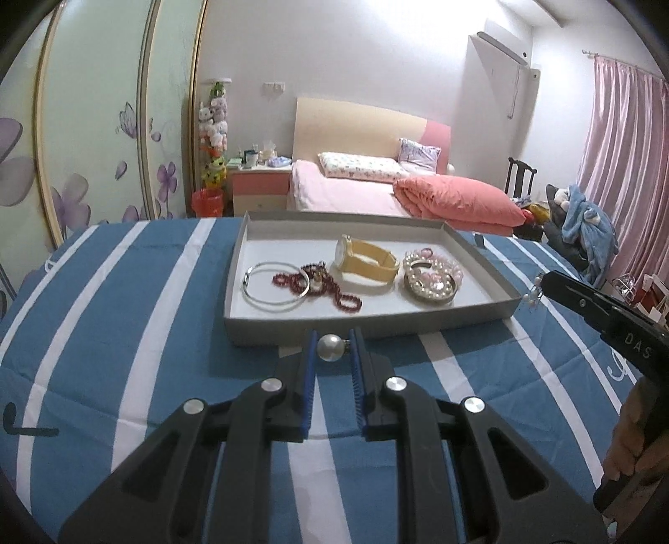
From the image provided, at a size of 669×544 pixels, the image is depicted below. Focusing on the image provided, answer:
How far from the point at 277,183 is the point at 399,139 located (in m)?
1.159

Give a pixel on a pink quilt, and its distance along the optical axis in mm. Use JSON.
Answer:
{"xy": [456, 201], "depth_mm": 1156}

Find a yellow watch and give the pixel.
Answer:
[366, 262]

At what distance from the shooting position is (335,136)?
76.70 inches

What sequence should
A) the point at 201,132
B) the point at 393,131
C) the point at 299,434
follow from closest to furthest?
1. the point at 299,434
2. the point at 201,132
3. the point at 393,131

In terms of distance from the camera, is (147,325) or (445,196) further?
(445,196)

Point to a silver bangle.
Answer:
[274, 287]

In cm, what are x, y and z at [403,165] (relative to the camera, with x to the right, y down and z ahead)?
(60.1, -91.7, 201.1)

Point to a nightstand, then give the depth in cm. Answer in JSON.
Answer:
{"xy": [257, 186], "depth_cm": 181.6}

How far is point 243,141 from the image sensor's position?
6.146ft

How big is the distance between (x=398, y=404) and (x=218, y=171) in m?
2.109

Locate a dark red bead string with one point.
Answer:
(330, 289)

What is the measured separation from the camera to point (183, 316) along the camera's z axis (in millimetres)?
216

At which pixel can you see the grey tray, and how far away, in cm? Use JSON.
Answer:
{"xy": [376, 329], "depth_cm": 21.5}

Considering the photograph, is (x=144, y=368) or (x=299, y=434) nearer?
(x=299, y=434)

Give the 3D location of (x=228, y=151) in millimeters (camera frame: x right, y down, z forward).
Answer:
(-892, -1026, 1872)

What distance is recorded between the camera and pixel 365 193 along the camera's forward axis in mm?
1539

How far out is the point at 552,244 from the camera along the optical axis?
152.7cm

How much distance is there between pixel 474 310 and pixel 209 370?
25.4 cm

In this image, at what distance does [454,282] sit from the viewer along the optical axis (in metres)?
0.288

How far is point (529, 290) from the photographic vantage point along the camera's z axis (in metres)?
0.339

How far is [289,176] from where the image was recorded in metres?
1.813

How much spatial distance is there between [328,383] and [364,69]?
7.793 feet
